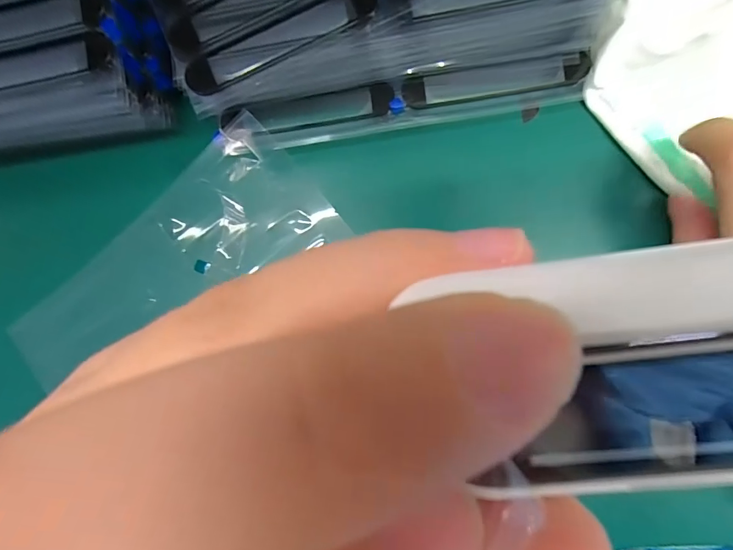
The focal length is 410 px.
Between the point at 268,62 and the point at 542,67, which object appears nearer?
the point at 268,62

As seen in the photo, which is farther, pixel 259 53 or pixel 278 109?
pixel 278 109

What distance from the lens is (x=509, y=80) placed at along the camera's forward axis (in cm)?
18.7

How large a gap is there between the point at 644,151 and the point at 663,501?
0.513ft

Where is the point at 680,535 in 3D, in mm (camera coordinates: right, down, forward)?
(135, 112, 177)

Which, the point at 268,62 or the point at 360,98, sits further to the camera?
the point at 360,98

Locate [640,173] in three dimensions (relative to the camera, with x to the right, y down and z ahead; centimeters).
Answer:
(12.4, -4.6, 18.7)

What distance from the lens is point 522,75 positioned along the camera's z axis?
7.31 inches

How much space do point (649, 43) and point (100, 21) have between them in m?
0.223

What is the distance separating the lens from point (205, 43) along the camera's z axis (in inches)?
6.41

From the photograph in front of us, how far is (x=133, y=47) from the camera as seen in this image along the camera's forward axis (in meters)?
0.177

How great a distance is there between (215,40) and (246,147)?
4.4 centimetres

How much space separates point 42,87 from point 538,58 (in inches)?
8.27

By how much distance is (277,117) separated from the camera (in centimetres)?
18.9

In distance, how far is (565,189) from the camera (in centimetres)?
20.6

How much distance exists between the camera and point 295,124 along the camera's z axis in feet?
0.624

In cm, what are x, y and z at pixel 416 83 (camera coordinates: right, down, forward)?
(2.2, -8.6, 18.6)

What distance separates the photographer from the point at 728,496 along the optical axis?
0.177m

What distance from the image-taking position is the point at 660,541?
0.587 feet

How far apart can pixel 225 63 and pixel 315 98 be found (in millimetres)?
41

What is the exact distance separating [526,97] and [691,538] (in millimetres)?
206
